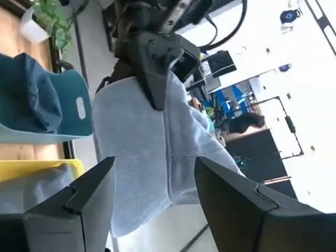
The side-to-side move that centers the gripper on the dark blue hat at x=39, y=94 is 20.8 centimetres left.
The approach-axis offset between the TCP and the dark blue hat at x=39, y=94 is 34.5 centimetres.
